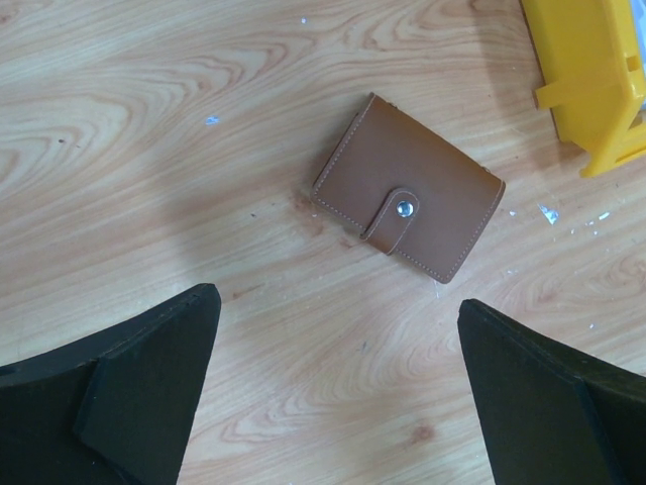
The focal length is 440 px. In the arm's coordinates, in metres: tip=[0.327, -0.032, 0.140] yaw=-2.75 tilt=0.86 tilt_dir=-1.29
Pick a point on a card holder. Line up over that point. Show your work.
Card holder: pixel (409, 186)
Going straight down, the gripper lands at: (306, 271)
Offset right in the image ≈ 0.059 m
Offset up in the image ≈ 0.052 m
Image right, in the arm's axes = (cos(yaw), sin(yaw)) = (cos(-2.75), sin(-2.75)) = (-0.924, -0.382)
Image up, in the arm's axes = (-sin(yaw), cos(yaw)) = (0.382, -0.924)
Move = offset right × image right + offset up × image up = 0.059 × (-0.924, -0.382) + 0.052 × (0.382, -0.924) = (-0.035, -0.071) m
Goal = tip + move = (0.327, -0.032) + (-0.035, -0.071) = (0.292, -0.103) m
Length of the move = √((-0.035)² + (-0.071)²) = 0.079 m
Lined up to begin with (within 0.02 m)? 0.079 ≥ 0.02, so no
